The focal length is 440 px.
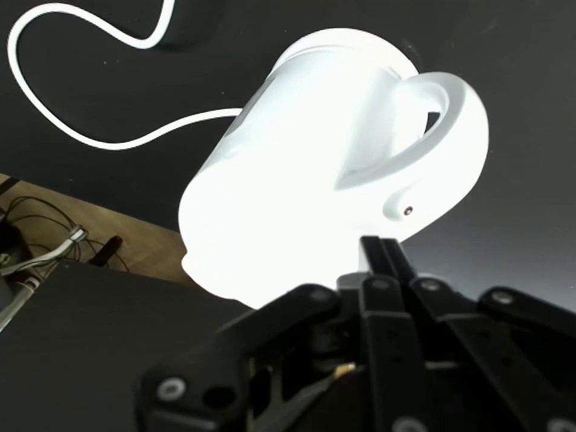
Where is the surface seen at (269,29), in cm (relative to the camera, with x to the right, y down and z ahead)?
(-1.5, -14.8, 35.2)

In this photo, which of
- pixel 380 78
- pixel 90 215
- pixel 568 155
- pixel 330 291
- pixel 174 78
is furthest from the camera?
pixel 90 215

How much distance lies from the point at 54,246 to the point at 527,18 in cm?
237.9

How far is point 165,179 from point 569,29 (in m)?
0.401

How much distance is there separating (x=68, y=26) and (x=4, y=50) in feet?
0.313

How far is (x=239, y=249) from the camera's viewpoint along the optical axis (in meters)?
0.248

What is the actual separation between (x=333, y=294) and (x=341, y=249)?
10.0 cm

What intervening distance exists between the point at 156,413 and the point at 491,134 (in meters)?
0.342

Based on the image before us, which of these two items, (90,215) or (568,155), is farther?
(90,215)

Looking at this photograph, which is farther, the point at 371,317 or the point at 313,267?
the point at 313,267

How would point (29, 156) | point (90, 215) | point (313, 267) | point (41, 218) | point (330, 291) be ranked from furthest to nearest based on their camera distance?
point (41, 218)
point (90, 215)
point (29, 156)
point (313, 267)
point (330, 291)

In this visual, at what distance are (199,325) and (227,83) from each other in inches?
21.58

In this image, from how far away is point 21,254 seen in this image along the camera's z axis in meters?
2.308

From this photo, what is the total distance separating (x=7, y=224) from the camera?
2.243m

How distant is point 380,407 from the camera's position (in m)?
0.073

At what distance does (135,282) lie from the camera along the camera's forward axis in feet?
2.978

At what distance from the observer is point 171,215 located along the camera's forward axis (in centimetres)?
54.5

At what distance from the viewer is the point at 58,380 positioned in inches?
30.05

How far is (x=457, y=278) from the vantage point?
0.461 metres

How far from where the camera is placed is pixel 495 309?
0.115 metres

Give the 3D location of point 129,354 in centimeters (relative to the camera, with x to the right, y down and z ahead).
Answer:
(-28.0, 24.6, 79.0)

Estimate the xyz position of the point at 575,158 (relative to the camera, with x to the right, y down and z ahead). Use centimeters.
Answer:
(22.6, -4.5, 33.9)

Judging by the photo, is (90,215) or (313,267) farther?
(90,215)
